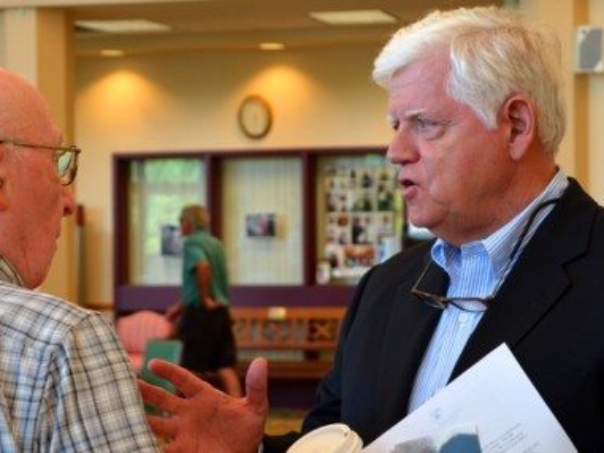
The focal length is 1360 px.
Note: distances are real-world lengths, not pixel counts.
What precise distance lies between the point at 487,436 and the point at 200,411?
1.79 feet

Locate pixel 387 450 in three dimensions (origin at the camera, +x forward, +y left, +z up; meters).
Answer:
(2.11, -0.13, -0.35)

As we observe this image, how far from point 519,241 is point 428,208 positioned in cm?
16

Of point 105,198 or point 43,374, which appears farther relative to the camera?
point 105,198

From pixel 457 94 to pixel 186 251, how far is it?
8799 mm

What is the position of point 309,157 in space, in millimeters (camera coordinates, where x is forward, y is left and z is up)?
(13205, -77, 670)

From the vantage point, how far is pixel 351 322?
2630mm

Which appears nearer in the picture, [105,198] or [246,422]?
[246,422]

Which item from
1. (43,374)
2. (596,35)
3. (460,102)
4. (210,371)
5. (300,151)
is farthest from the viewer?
(300,151)

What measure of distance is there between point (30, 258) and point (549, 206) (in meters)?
0.93

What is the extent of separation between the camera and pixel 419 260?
2565 millimetres

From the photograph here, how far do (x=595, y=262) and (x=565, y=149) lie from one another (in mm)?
5211

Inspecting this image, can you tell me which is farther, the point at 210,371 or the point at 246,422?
the point at 210,371

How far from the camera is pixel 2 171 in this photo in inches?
68.9

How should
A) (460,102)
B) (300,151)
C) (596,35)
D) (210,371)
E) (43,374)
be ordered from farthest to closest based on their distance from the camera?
1. (300,151)
2. (210,371)
3. (596,35)
4. (460,102)
5. (43,374)

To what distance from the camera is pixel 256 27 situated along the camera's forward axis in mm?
11228

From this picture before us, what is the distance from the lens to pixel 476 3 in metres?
8.03

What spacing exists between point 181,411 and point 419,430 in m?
0.47

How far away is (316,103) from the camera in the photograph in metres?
13.0

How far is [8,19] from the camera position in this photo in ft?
26.1

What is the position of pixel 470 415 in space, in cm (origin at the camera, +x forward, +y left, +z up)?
(205, -25, -28)

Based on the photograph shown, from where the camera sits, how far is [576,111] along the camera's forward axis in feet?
23.8

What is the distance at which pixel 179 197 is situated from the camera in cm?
1373
